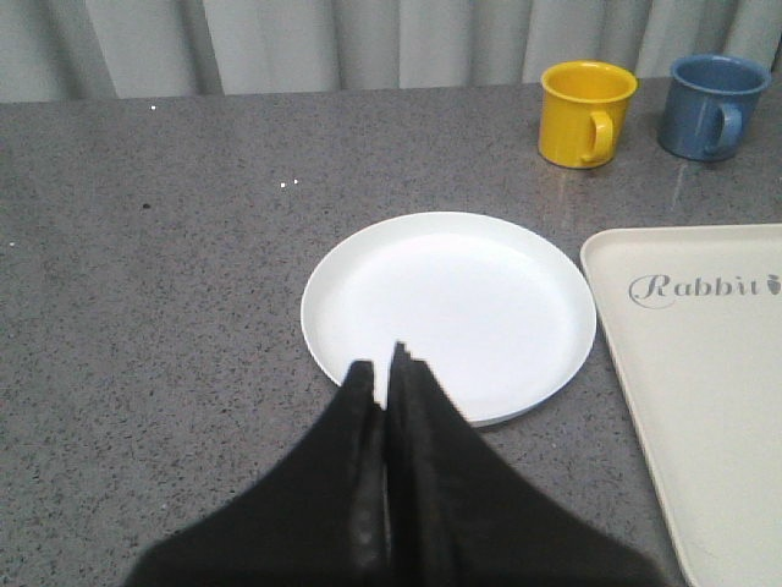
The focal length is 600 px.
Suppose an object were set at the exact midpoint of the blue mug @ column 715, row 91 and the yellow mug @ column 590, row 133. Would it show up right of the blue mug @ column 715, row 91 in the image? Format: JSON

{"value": "no"}

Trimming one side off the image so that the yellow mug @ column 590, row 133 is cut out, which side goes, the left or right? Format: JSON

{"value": "right"}

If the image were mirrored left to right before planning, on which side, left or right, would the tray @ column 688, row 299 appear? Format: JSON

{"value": "left"}

